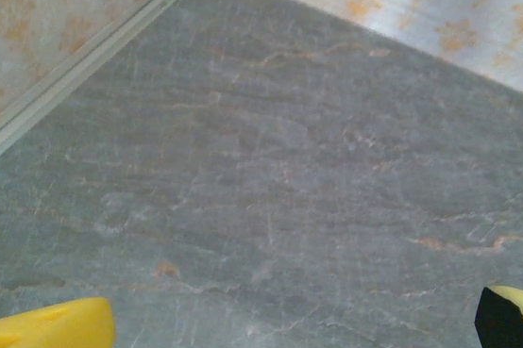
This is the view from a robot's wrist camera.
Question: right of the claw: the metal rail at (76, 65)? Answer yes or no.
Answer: no

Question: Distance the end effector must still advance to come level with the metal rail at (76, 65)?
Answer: 33.2 centimeters

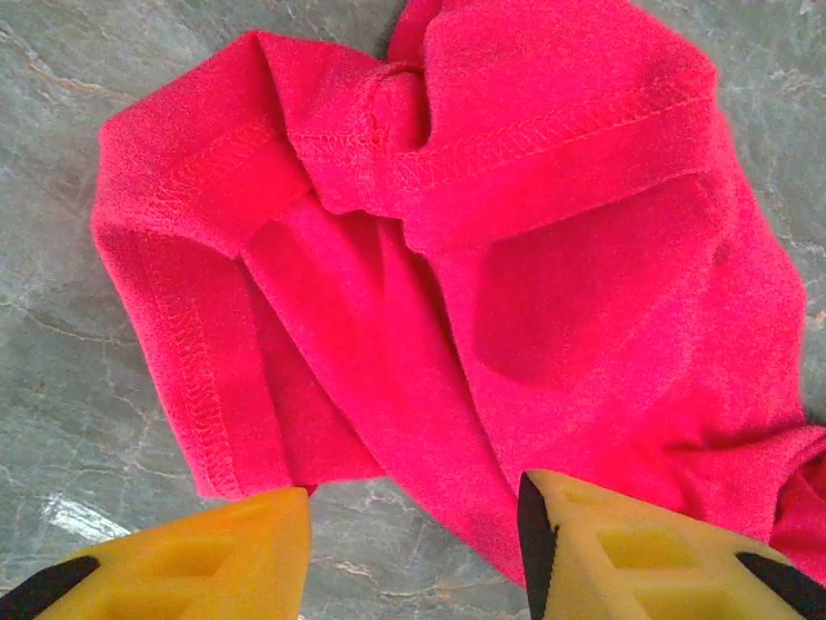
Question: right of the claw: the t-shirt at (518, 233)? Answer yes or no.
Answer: yes

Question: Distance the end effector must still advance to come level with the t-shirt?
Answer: 3.0 centimeters

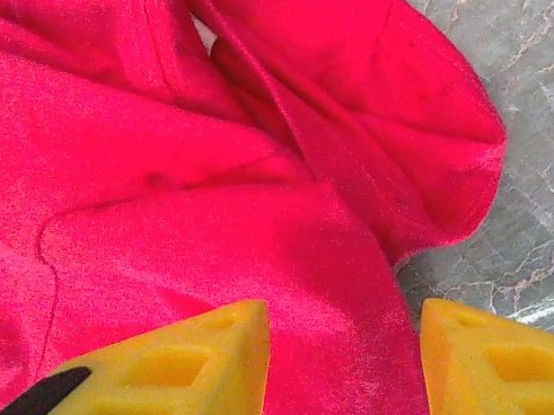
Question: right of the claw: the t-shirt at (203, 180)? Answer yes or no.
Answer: no

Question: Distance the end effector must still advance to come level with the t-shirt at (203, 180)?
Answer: 5.4 centimeters

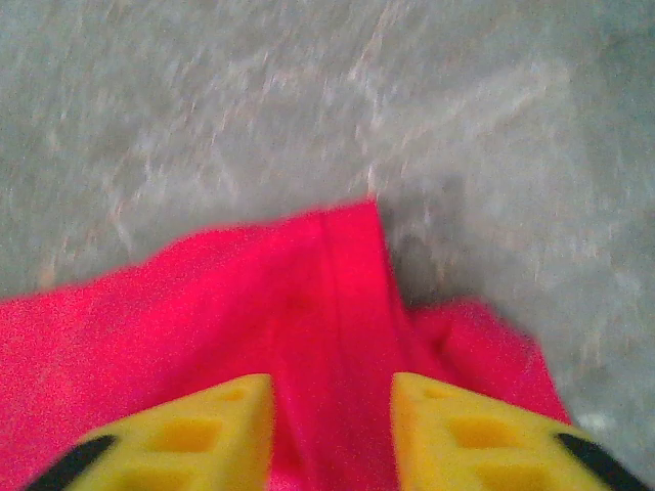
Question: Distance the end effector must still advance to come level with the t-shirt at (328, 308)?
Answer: 7.5 centimeters

